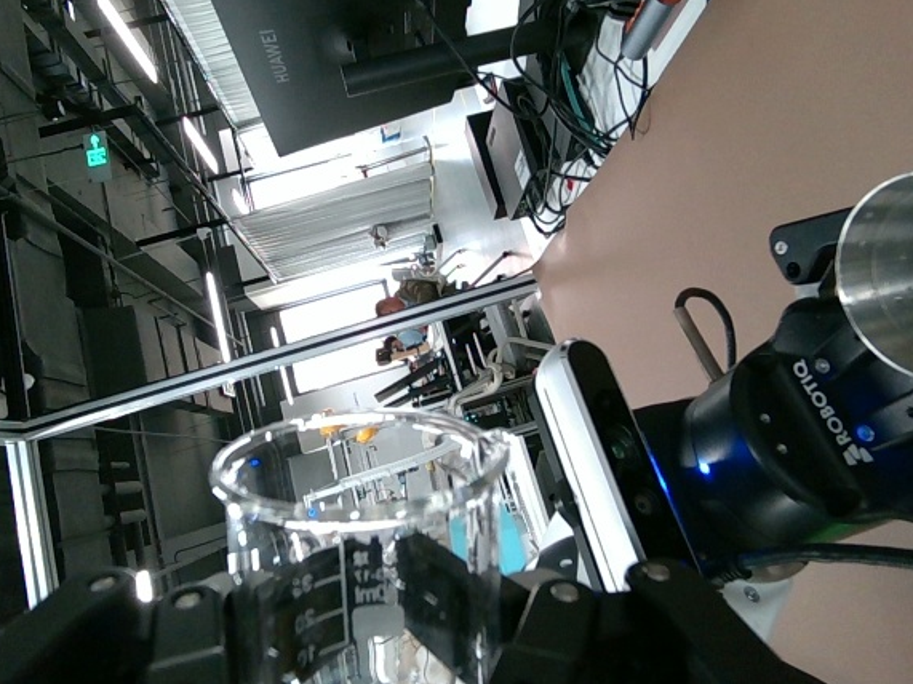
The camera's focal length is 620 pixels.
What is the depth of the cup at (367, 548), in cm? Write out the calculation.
Physical size ≈ 4.3 cm
Opposite edges: (230, 550), (498, 547)
Apparent size = √((498 − 230)² + (550 − 547)²) = 268 px
Depth = focal length × physical size ÷ apparent size = 620 × 4.3 ÷ 268 = 9.9 cm
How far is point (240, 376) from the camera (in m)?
1.281
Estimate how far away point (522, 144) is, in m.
1.065
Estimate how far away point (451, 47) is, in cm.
76.3
